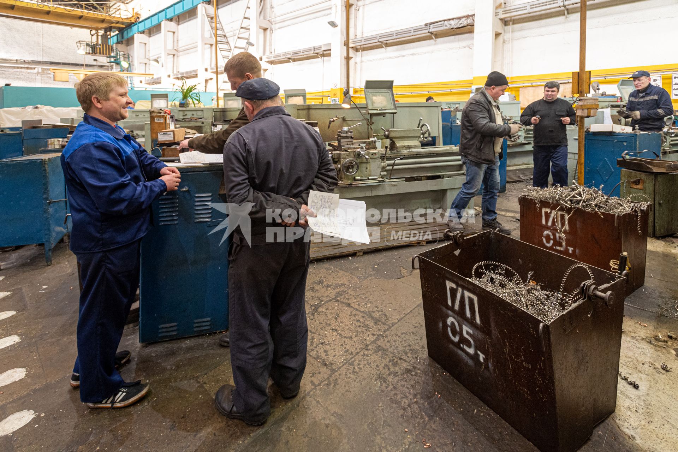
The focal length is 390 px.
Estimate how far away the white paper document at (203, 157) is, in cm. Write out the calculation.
Endpoints: (179, 156), (223, 156)
True size: about 21.9 cm
Size in the image = 223 - 179 = 44 px
Distance from the camera = focal length * true size / size in the image = 390 * 21.9 / 44 = 194.1 cm
